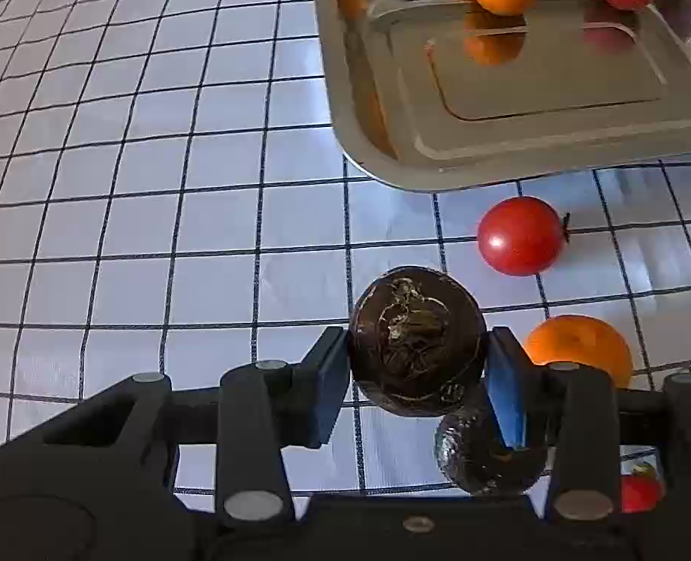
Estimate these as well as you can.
The spot at column 433, row 428 is at a depth of 8 in.
By my estimate, the spot at column 399, row 131 is 11 in from the camera.
Between the spot at column 285, row 62 and the spot at column 163, row 344, the one more in the foreground is the spot at column 163, row 344.
From the viewpoint, the spot at column 113, row 116 is farther than the spot at column 368, row 507 by approximately 9 in.
The direct distance between the spot at column 255, row 478 and the spot at column 113, row 116 works out to 11 in.
From where the picture was taken, the spot at column 255, row 478 is about 3 in away.
The estimated distance from the spot at column 285, row 62 to the spot at column 163, row 344 is 7 in.
